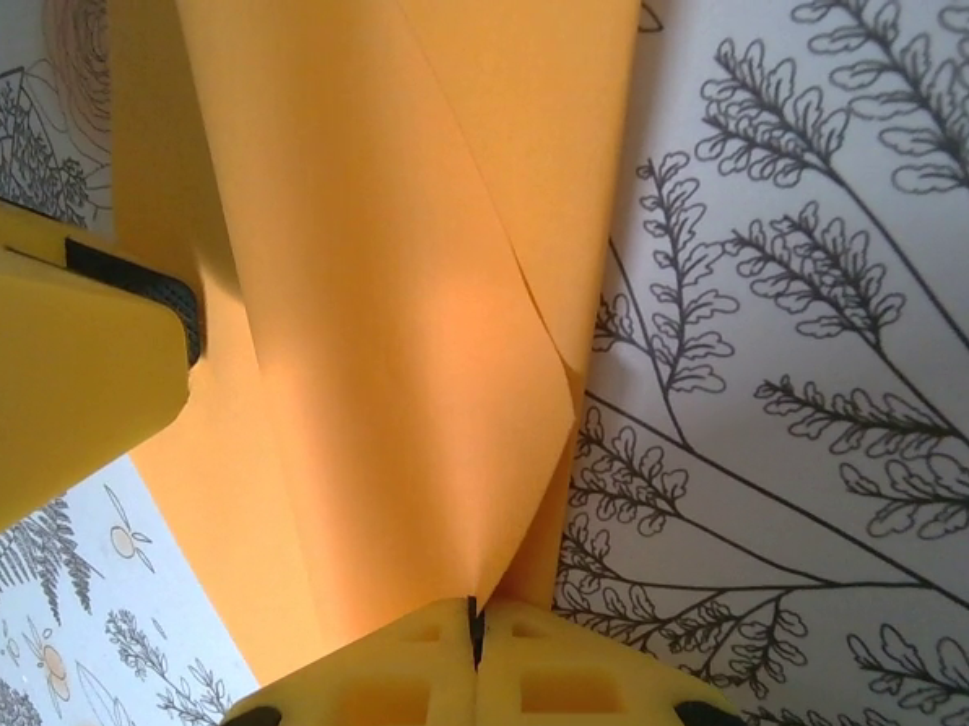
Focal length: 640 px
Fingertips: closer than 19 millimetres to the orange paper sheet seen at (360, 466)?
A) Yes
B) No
B)
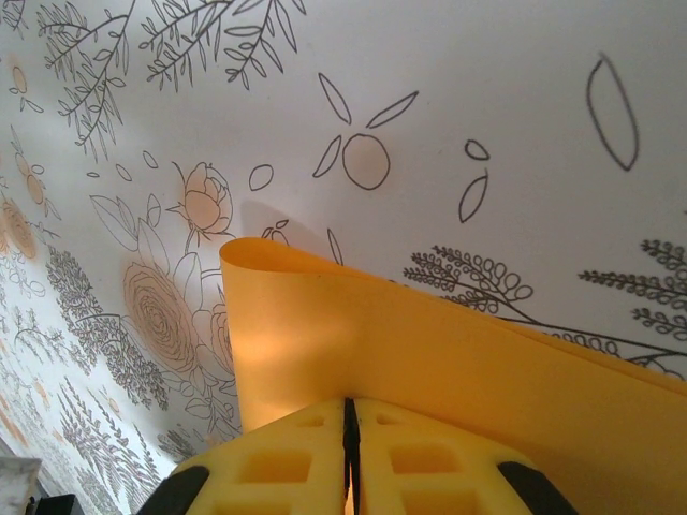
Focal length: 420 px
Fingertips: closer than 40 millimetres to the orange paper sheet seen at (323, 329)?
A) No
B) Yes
B)
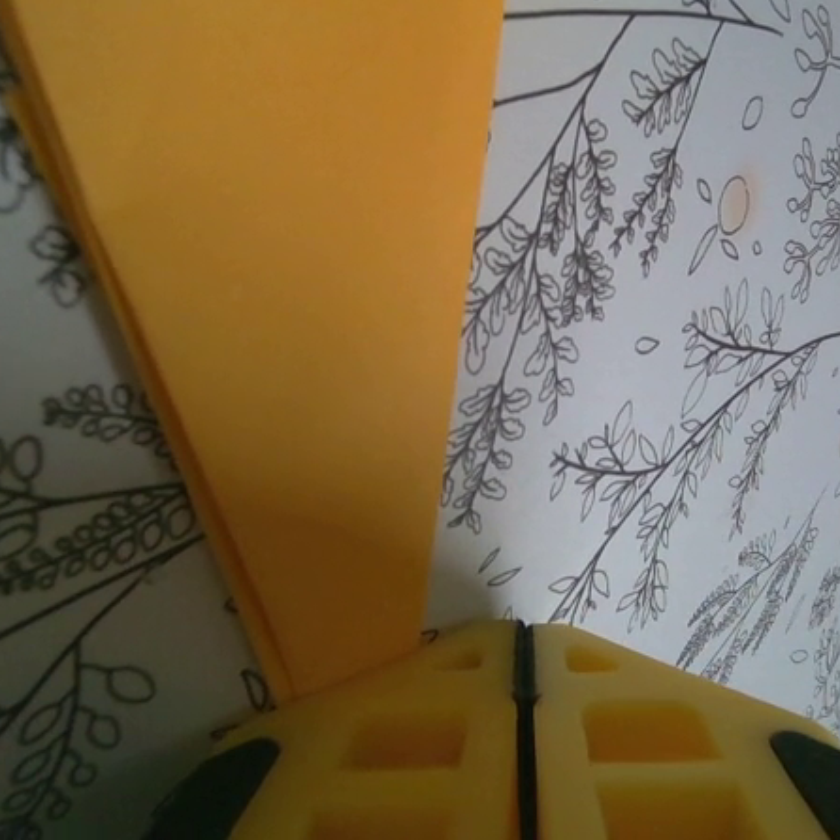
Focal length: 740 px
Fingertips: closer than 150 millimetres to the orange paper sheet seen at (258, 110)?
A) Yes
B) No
A)
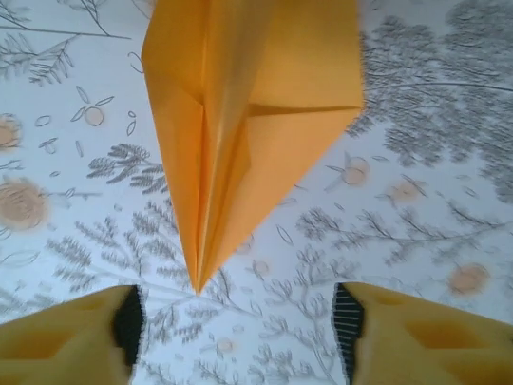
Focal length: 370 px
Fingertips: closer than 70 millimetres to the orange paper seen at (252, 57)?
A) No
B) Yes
A)
